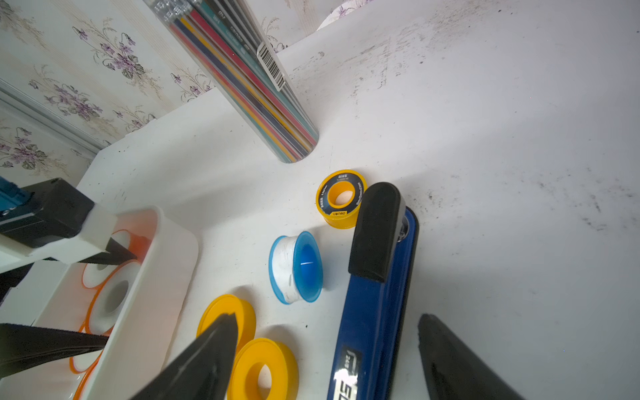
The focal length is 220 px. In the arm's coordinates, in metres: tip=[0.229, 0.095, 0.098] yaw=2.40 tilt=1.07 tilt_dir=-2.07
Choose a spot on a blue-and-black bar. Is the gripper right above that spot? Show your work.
Blue-and-black bar: pixel (374, 294)
Going straight down, the gripper lands at: (357, 334)
Offset right in the image: about 0.014 m
Offset up in the image: about 0.019 m
Image right, in the arm's axes = (cos(yaw), sin(yaw)) = (cos(2.40), sin(2.40)) = (-0.737, 0.675)
Image up, in the arm's axes = (-sin(yaw), cos(yaw)) = (-0.675, -0.737)
Move = offset right * image right + offset up * image up = 0.014 * (-0.737, 0.675) + 0.019 * (-0.675, -0.737) = (-0.023, -0.005) m
New position = tip + move = (0.229, 0.095) + (-0.023, -0.005) = (0.206, 0.090) m
Length of the move = sqrt((-0.023)^2 + (-0.005)^2) = 0.024 m
Lined up (within 0.02 m)? 0.024 >= 0.02, so no
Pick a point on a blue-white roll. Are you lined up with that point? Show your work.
Blue-white roll: pixel (294, 266)
Going straight down, the gripper lands at: (357, 334)
Offset right in the image: about -0.044 m
Offset up in the image: about 0.041 m
Image right, in the arm's axes = (cos(yaw), sin(yaw)) = (cos(2.40), sin(2.40)) = (-0.737, 0.675)
Image up, in the arm's axes = (-sin(yaw), cos(yaw)) = (-0.675, -0.737)
Move = offset right * image right + offset up * image up = -0.044 * (-0.737, 0.675) + 0.041 * (-0.675, -0.737) = (0.005, -0.060) m
New position = tip + move = (0.229, 0.095) + (0.005, -0.060) = (0.234, 0.035) m
Length of the move = sqrt(0.005^2 + (-0.060)^2) = 0.060 m
Lined up (within 0.02 m)? 0.060 >= 0.02, so no
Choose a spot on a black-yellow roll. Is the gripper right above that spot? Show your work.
Black-yellow roll: pixel (341, 199)
Going straight down, the gripper lands at: (357, 334)
Offset right in the image: about -0.017 m
Offset up in the image: about 0.112 m
Image right, in the arm's axes = (cos(yaw), sin(yaw)) = (cos(2.40), sin(2.40)) = (-0.737, 0.675)
Image up, in the arm's axes = (-sin(yaw), cos(yaw)) = (-0.675, -0.737)
Move = offset right * image right + offset up * image up = -0.017 * (-0.737, 0.675) + 0.112 * (-0.675, -0.737) = (-0.063, -0.094) m
New position = tip + move = (0.229, 0.095) + (-0.063, -0.094) = (0.166, 0.001) m
Length of the move = sqrt((-0.063)^2 + (-0.094)^2) = 0.113 m
Lined up (within 0.02 m)? 0.113 >= 0.02, so no
